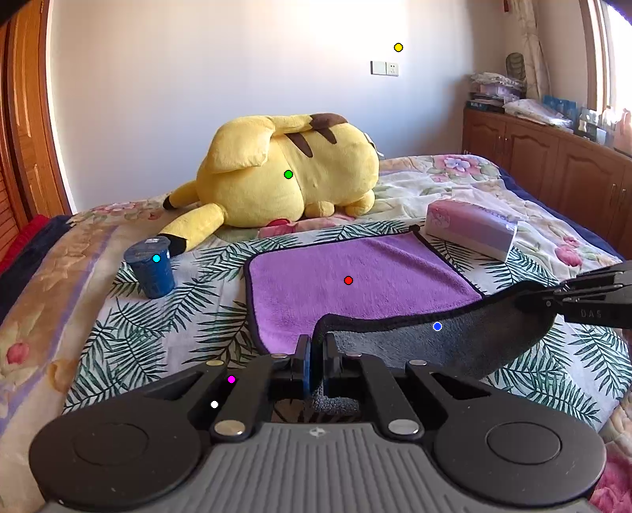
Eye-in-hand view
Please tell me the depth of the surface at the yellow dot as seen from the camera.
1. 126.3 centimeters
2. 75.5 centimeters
1
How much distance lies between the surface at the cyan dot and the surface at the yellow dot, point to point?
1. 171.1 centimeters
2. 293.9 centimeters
1
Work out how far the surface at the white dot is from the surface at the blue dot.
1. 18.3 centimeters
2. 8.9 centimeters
1
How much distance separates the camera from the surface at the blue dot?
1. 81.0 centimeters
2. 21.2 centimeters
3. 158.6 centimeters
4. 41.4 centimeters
2
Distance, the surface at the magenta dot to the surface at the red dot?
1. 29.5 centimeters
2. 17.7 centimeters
1
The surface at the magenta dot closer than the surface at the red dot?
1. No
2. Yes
2
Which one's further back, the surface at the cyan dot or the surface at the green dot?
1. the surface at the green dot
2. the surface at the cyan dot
1
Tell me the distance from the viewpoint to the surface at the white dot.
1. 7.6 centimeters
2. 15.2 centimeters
1
